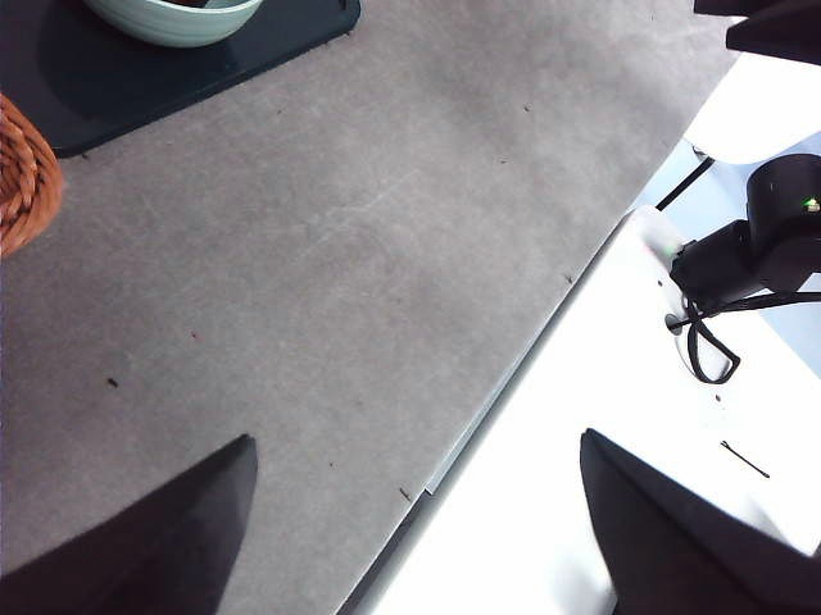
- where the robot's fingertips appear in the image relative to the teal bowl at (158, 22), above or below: below
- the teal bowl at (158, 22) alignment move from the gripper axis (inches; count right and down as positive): (-5.3, -4.1)
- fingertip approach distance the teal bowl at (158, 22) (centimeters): 22.8
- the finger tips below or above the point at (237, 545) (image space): above
